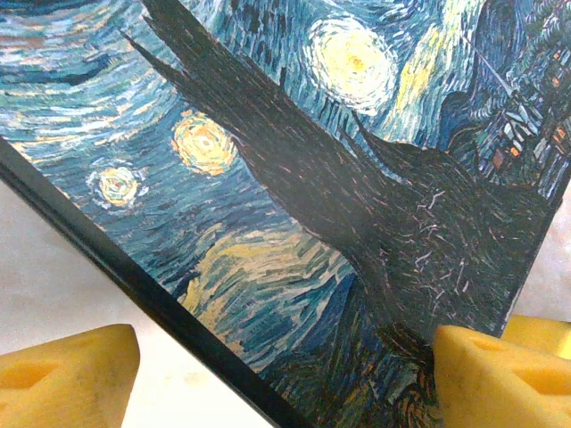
<question>Looking at this photo, would you say the spot at 251,56 is nearer to the camera than the spot at 122,322? (Y/N)</question>
<answer>Y</answer>
<question>closer one? the spot at 234,129 / the spot at 504,399</question>
<answer>the spot at 504,399</answer>
<question>Find the depth of the spot at 409,308. (in centimeters) Round it.</question>
<answer>10 cm</answer>
<question>How far back from the lens is the spot at 249,138? (in centimeters) Round it.</question>
<answer>9 cm</answer>
<question>how far away is the spot at 204,261 from the camera in this shot
(in centimeters) Round it.</question>
<answer>8 cm</answer>
<question>I need the actual distance from the spot at 504,399 to the spot at 204,261, not the on-screen one. (in centimeters) Round it.</question>
<answer>6 cm</answer>
